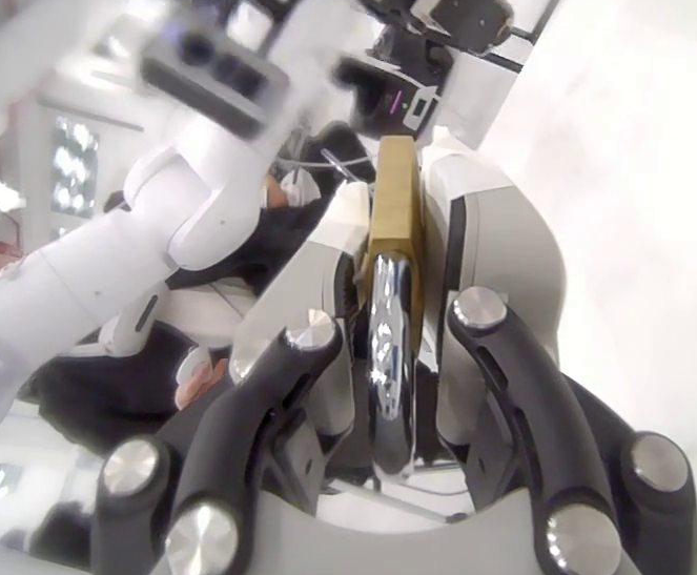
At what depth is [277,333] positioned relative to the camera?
0.092 m

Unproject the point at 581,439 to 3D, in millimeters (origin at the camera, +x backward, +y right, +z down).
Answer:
(-69, 31, 21)

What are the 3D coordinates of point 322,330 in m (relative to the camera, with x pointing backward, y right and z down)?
(-0.088, -0.005, 0.007)

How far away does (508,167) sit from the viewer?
488 mm

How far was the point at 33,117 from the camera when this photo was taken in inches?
184.75

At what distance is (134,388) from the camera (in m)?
1.152

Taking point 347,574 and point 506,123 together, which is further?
point 506,123

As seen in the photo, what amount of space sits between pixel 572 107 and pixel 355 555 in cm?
42.3

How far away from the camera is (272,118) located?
0.258 m

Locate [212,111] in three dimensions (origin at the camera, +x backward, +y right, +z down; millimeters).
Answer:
(-256, -70, -89)

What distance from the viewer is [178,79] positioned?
0.244m

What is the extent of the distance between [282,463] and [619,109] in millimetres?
369

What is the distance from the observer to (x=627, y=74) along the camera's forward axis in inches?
13.28

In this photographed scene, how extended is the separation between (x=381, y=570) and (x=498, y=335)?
1.41 inches

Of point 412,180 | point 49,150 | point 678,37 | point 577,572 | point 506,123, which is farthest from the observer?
point 49,150

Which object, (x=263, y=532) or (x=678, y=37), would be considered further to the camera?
(x=678, y=37)

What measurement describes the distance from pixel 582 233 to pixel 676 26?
0.522ft

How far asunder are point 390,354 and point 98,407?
4.052 ft

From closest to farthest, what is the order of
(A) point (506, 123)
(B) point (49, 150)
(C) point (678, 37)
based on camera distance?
(C) point (678, 37), (A) point (506, 123), (B) point (49, 150)

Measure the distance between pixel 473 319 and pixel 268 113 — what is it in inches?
8.22

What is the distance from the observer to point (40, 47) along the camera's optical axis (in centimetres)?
437.9

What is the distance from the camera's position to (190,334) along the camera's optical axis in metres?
1.138

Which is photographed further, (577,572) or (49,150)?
(49,150)
